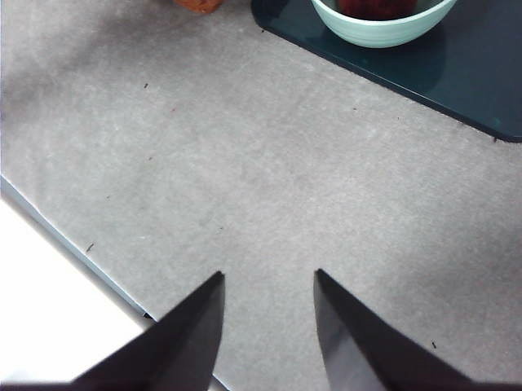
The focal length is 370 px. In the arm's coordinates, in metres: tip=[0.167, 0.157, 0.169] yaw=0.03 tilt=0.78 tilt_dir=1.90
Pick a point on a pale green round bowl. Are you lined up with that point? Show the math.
Pale green round bowl: pixel (397, 32)
Going straight down, the gripper lands at: (326, 311)
Error right in the picture ≈ 0.064 m
Error up in the picture ≈ 0.177 m
Picture right, in the arm's axes = (cos(yaw), sin(yaw)) = (cos(0.03), sin(0.03)) = (1.000, 0.030)
Picture up, in the arm's axes = (-sin(yaw), cos(yaw)) = (-0.030, 1.000)
Move = error right · picture right + error up · picture up = 0.064 · (1.000, 0.030) + 0.177 · (-0.030, 1.000) = (0.059, 0.179) m
Target = tip + move = (0.167, 0.157) + (0.059, 0.179) = (0.226, 0.336) m
Distance to move = √(0.059² + 0.179²) = 0.188 m
Lined up (within 0.02 m)? 0.188 ≥ 0.02, so no
